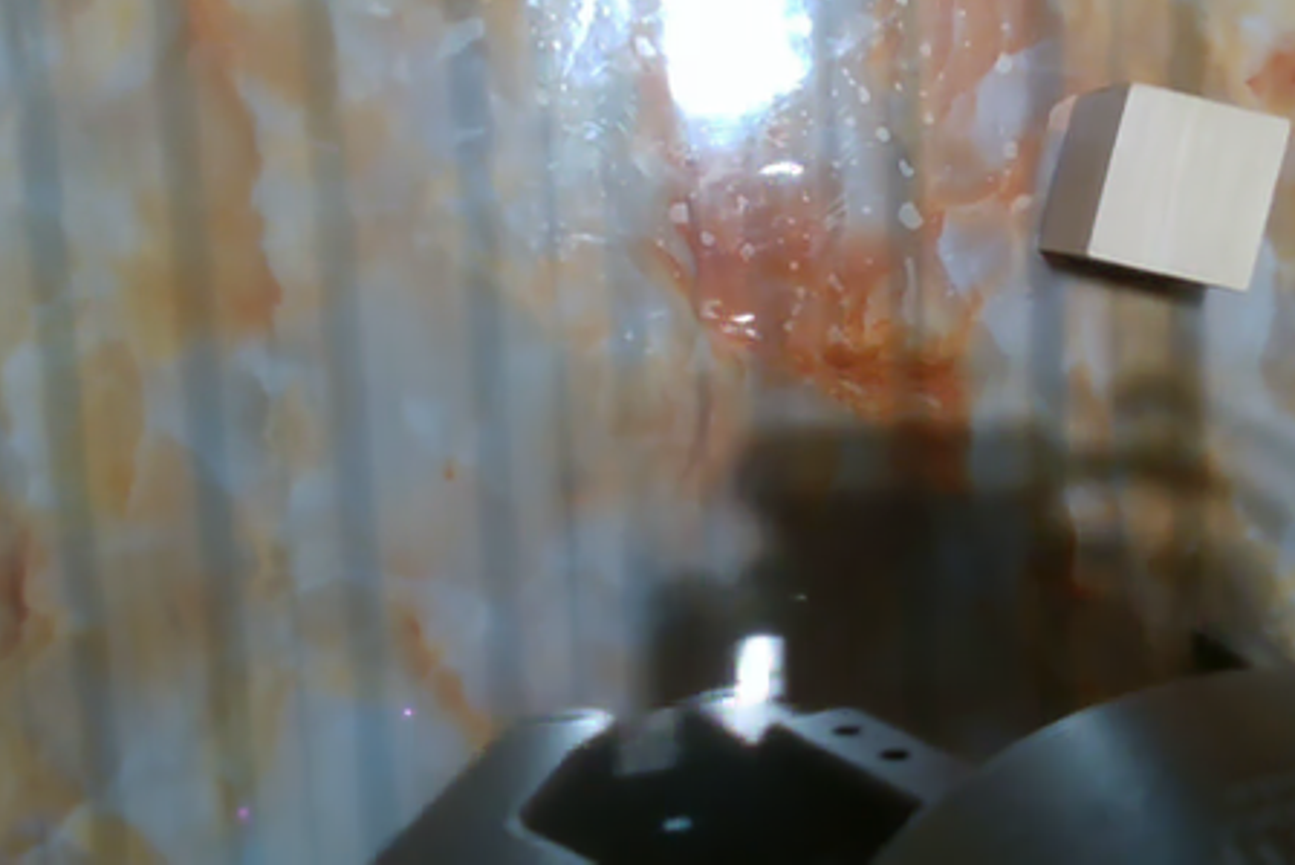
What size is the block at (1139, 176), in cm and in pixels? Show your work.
Real size: about 7.3 cm
Endpoints: (1047, 157), (1270, 205)
Size in pixels = sqrt((1270 - 1047)^2 + (205 - 157)^2) = 228 px
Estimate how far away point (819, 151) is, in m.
0.416
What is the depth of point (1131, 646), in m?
0.438
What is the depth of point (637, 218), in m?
0.417
